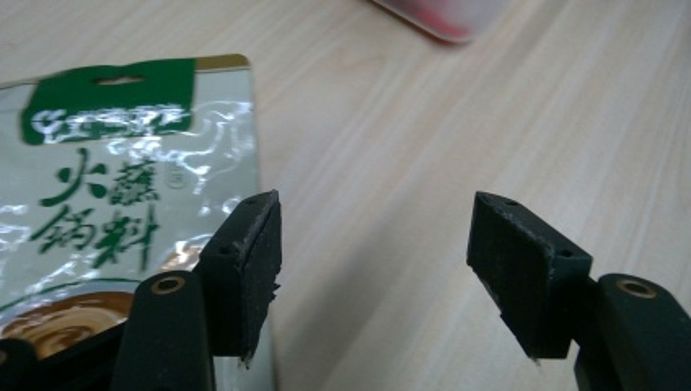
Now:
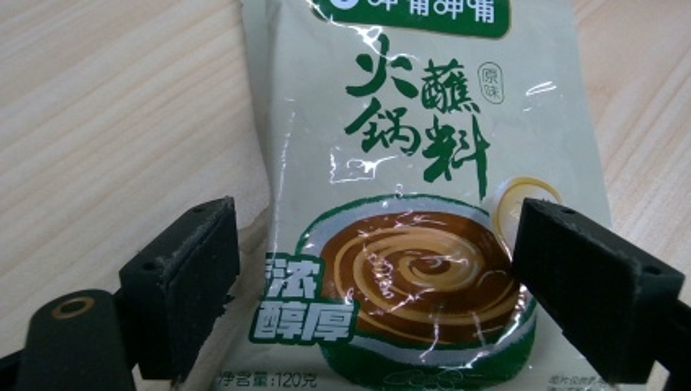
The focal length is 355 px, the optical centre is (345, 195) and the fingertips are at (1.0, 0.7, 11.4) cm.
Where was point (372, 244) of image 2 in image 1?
[29, 331]
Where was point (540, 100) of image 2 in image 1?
[218, 178]
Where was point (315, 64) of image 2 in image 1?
[16, 185]
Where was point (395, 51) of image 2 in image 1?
[94, 160]
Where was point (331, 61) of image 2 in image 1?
[31, 180]
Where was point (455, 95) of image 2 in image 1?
[140, 188]
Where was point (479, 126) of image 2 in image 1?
[156, 211]
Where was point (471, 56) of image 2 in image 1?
[164, 151]
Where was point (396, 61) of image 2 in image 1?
[93, 168]
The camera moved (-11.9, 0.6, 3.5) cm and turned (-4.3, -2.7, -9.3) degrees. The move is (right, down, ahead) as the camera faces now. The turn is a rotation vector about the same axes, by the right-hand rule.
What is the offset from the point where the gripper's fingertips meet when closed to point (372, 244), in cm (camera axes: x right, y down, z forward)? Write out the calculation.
Same point in image 1: (29, 331)
Lens distortion: small
With the camera's turn undone = (29, 331) rotated by (4.3, 2.7, 9.3) degrees = (49, 249)
Disparity in x = 49 - 372 = -323 px
Pixels from centre = 49 - 345 = -296 px
Depth = (focal length × move right - pixels from centre × move ahead) / disparity = (355 × (-11.9) - (-296) × 3.5) / (-323) = (-4224.5 - (-1036)) / (-323) = -3188.5 / (-323) = 9.9 cm
Right of the camera = (x - centre x) × depth / focal length = (372 - 345) × 9.9 / 355 = 0.8 cm
Down from the camera = (y - centre y) × depth / focal length = (244 - 195) × 9.9 / 355 = 1.4 cm
Offset = (right, down, depth) - fingertips = (0.8, 1.4, 9.9) - (1.0, 0.7, 11.4) = (-0.2, 0.7, -1.5) cm
Is that point where the fingertips would close? yes
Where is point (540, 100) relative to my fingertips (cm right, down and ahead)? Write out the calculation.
Same point in image 1: (218, 178)
Lens distortion: small
With the camera's turn undone = (218, 178) rotated by (4.3, 2.7, 9.3) degrees = (242, 133)
Disparity in x = 242 - 540 = -298 px
Pixels from centre = 242 - 345 = -103 px
Depth = (focal length × move right - pixels from centre × move ahead) / disparity = (355 × (-11.9) - (-103) × 3.5) / (-298) = (-4224.5 - (-360.5)) / (-298) = -3864 / (-298) = 13.0 cm
Right of the camera = (x - centre x) × depth / focal length = (540 - 345) × 13.0 / 355 = 7.1 cm
Down from the camera = (y - centre y) × depth / focal length = (100 - 195) × 13.0 / 355 = -3.5 cm
Offset = (right, down, depth) - fingertips = (7.1, -3.5, 13.0) - (1.0, 0.7, 11.4) = (6.1, -4.2, 1.6) cm
Is that point where the fingertips would close? no
